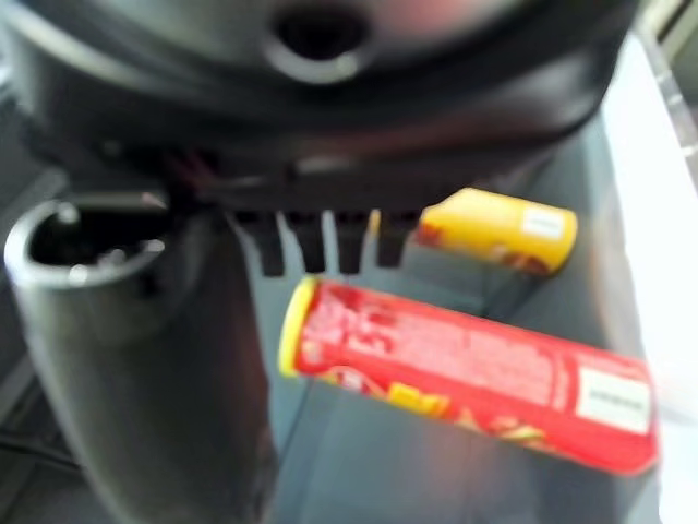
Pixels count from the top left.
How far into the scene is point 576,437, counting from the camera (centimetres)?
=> 13 cm
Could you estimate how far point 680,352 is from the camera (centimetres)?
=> 15 cm
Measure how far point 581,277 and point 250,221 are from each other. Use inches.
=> 10 in
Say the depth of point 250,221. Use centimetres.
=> 9 cm
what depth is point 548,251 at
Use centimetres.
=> 23 cm
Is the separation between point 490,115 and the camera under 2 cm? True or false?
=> False
